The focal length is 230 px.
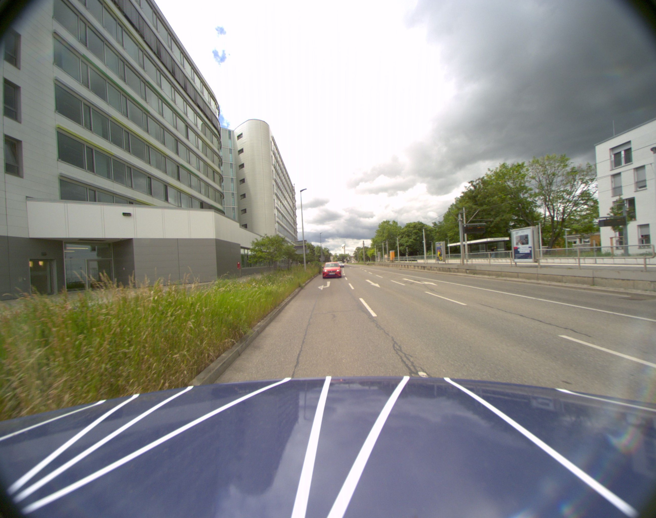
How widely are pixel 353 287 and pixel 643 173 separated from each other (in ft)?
110

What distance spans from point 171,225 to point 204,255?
120 inches

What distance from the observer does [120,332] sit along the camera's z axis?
8.72 ft

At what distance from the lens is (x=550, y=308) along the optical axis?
743cm

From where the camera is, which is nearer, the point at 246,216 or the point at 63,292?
the point at 63,292

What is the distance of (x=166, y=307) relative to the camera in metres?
3.50

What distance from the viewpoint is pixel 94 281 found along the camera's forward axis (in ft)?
67.0

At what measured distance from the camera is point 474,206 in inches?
1377

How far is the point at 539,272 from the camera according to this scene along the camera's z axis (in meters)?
11.6

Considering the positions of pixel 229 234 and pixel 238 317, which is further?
pixel 229 234

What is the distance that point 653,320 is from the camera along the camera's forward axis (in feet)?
18.8

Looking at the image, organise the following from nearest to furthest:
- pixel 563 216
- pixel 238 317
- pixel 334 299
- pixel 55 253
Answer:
pixel 238 317 < pixel 334 299 < pixel 55 253 < pixel 563 216

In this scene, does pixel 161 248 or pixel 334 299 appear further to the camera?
pixel 161 248

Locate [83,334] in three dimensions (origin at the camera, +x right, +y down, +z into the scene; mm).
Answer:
(-2554, 760, 2392)

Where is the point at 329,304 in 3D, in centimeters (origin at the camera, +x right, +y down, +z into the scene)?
(0, 176, 949)

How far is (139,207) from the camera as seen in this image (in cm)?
1648

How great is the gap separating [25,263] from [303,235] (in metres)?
17.6

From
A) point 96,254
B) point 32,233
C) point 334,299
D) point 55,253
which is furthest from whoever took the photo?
point 96,254

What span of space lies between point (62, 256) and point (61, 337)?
805 inches

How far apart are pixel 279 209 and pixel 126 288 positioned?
41021 millimetres

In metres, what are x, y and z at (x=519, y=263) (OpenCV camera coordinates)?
(10.52, 0.11, 12.76)

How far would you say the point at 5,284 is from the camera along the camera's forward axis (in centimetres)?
1260

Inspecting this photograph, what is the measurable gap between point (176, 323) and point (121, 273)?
19.3m
